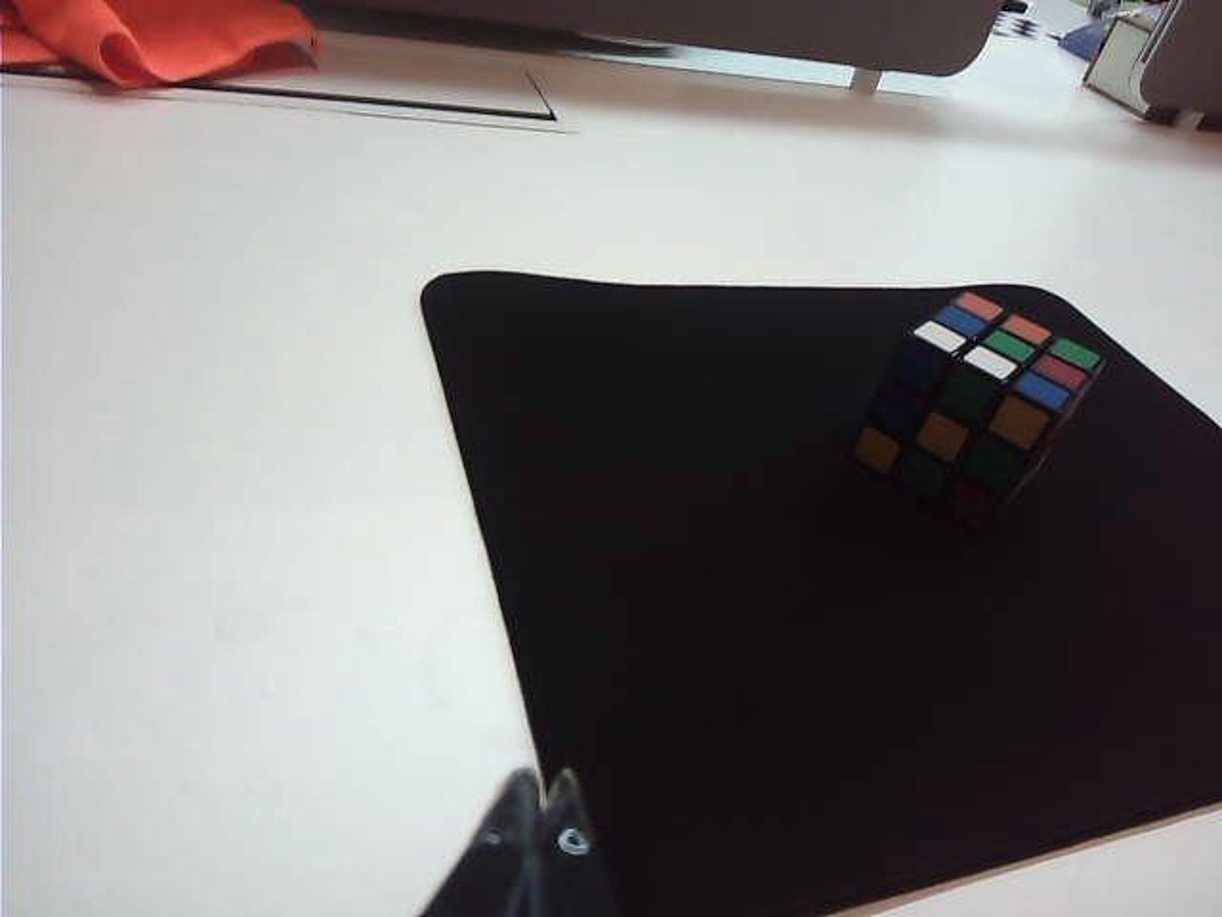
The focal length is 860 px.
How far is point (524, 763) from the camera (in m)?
0.22
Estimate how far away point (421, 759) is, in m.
0.21
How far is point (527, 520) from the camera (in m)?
0.28
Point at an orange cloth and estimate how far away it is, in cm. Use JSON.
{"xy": [142, 42], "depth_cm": 48.2}
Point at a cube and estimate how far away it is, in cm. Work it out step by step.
Position in the image: (978, 392)
Edges: (919, 498), (1023, 317)
Apparent span = √((1023 − 919)² + (498 − 317)²) = 209 px
Actual span ≈ 7.8 cm
Depth = focal length × actual span ÷ apparent span = 860 × 7.8 ÷ 209 = 32.1 cm
